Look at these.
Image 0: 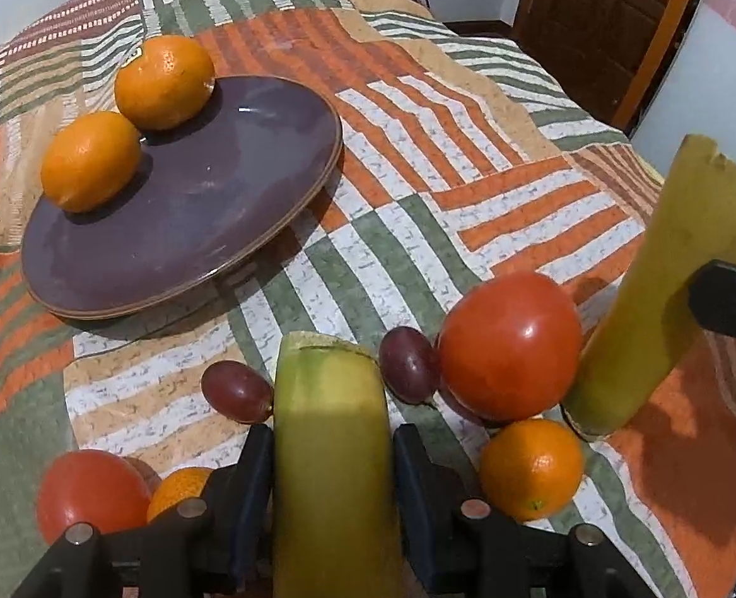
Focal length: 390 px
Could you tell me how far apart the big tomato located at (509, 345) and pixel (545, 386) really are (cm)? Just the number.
1.9
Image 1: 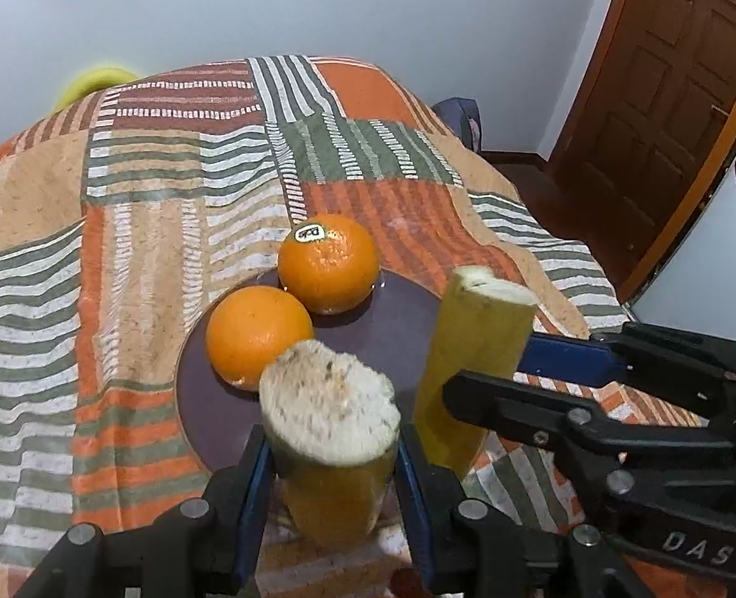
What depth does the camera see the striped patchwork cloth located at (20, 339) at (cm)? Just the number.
21.3
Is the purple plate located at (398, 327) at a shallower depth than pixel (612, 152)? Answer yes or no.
yes
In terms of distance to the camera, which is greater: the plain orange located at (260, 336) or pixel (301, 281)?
pixel (301, 281)
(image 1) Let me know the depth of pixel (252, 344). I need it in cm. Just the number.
20.2
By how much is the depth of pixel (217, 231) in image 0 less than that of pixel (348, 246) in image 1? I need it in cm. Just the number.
8.1
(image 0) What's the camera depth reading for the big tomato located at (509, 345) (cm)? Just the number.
10.7
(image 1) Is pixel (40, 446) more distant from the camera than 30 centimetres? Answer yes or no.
no
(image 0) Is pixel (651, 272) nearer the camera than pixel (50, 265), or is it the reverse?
pixel (651, 272)
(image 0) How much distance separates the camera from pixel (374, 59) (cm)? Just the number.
25.1
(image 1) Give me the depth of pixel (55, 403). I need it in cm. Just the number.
19.1
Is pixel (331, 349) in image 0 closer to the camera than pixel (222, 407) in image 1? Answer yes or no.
yes
